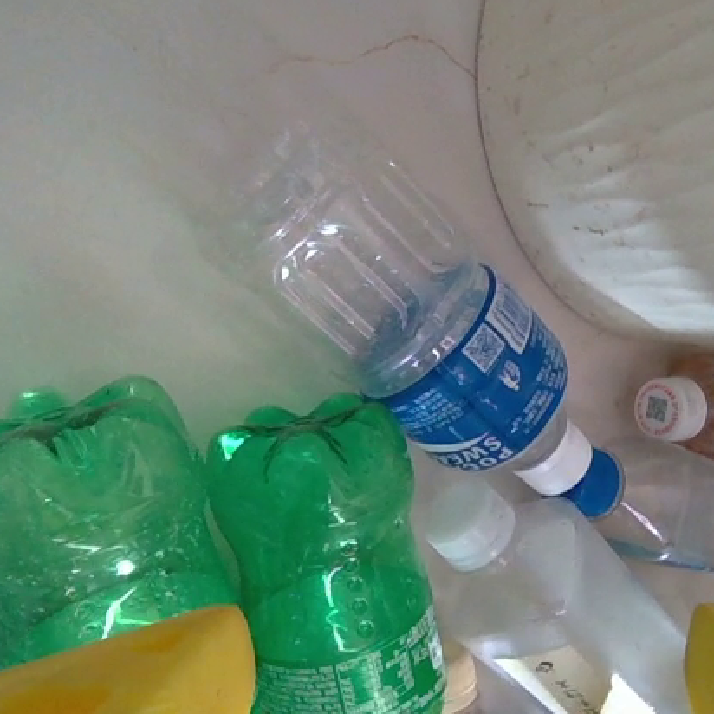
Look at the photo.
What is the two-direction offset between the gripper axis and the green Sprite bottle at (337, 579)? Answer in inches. left 1.5 inches / down 2.5 inches
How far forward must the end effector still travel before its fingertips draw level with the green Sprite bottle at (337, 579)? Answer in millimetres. around 85 millimetres
